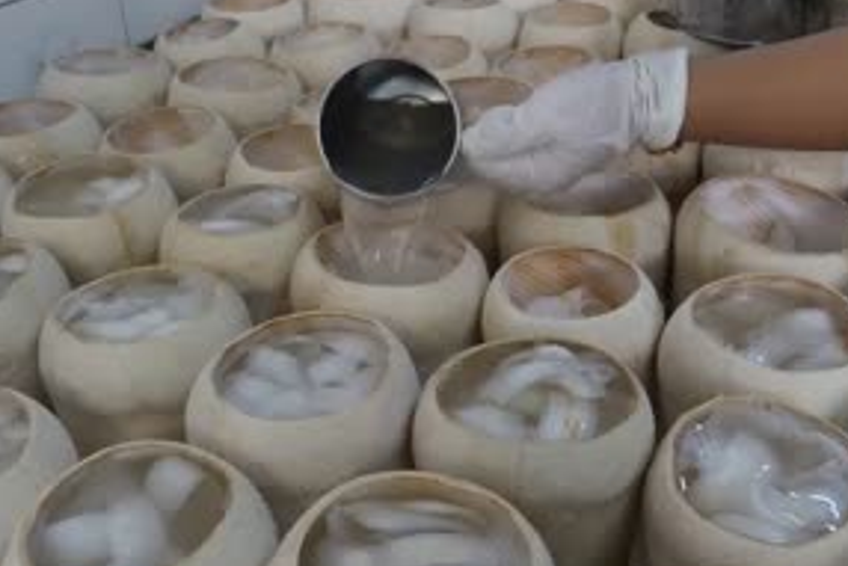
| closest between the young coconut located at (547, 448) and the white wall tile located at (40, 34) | the young coconut |
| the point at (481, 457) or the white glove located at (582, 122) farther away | the white glove located at (582, 122) |
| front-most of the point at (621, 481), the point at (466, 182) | the point at (621, 481) |
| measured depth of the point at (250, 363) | 72.3 cm |
